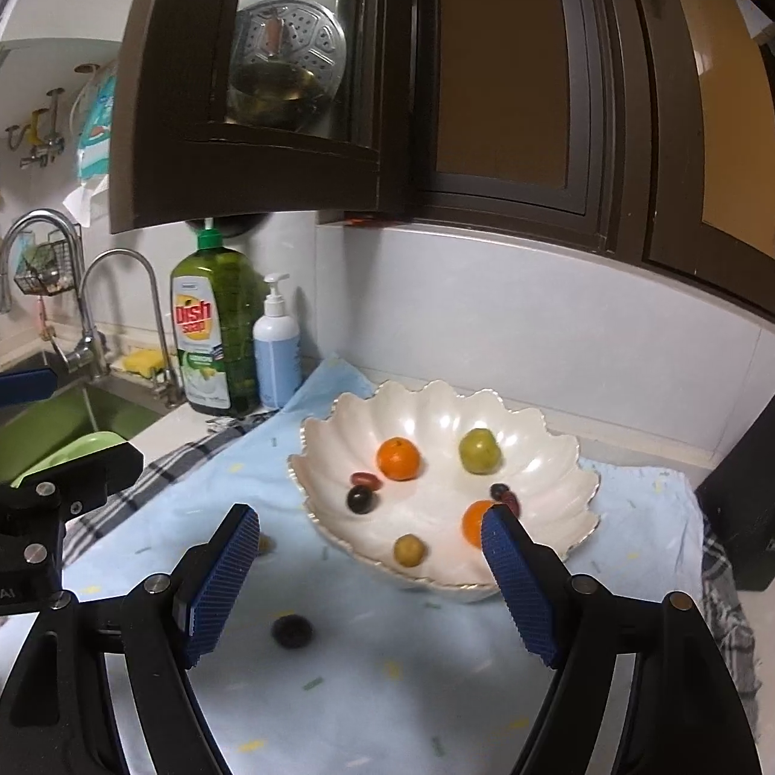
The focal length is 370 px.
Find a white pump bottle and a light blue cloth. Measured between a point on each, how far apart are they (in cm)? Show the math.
White pump bottle: pixel (276, 347), depth ~ 45.0 cm
Light blue cloth: pixel (365, 702), depth ~ 18.8 cm
Offset in the image plane ~ 29.1 cm
Depth offset = 45.0 - 18.8 = 26.2 cm
Straight-line distance = sqrt(offset in the image plane**2 + depth offset**2) = sqrt(29.1**2 + 26.2**2) = 39.2 cm
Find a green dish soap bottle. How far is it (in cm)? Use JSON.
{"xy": [211, 328], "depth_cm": 42.2}
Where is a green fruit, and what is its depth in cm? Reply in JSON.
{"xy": [479, 450], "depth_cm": 37.5}
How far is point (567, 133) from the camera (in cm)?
37.1
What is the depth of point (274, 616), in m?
0.24
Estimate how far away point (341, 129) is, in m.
0.33
